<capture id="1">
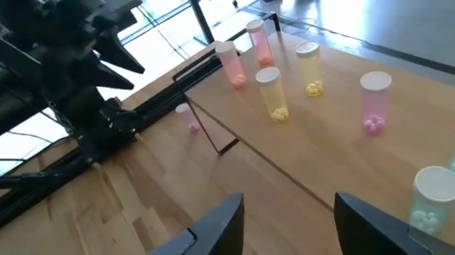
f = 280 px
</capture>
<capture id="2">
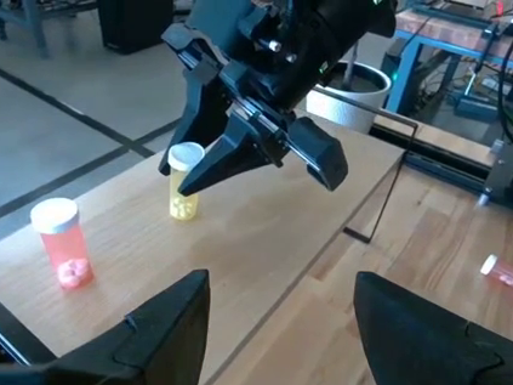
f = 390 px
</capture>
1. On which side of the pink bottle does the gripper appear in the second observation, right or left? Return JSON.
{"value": "right"}
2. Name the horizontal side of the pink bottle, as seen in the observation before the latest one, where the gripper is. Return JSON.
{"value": "left"}
